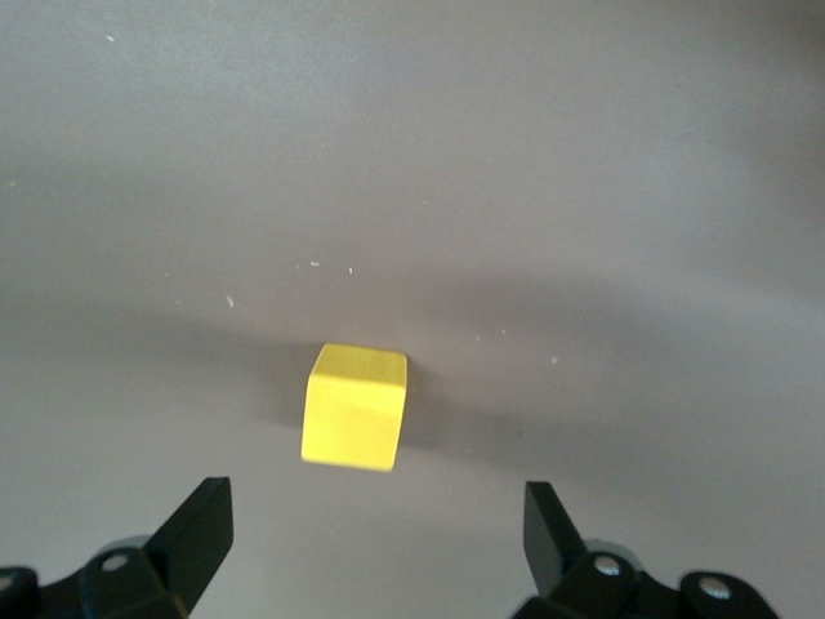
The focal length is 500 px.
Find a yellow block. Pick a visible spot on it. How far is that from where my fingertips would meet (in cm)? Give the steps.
Where the fingertips would meet: pixel (382, 493), depth ≈ 16.4 cm
Yellow block: pixel (356, 387), depth ≈ 24.9 cm
Ahead = object depth - fingertip depth = 24.9 - 16.4 = 8.5 cm
Right of the fingertips ≈ -1.9 cm
Down from the fingertips ≈ -2.2 cm
Distance = sqrt(ahead^2 + right^2 + down^2) = sqrt(8.5^2 + (-1.9)^2 + (-2.2)^2) = 9.0 cm
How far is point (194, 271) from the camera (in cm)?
28.0
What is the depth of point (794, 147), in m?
0.262
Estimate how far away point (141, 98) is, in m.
0.254
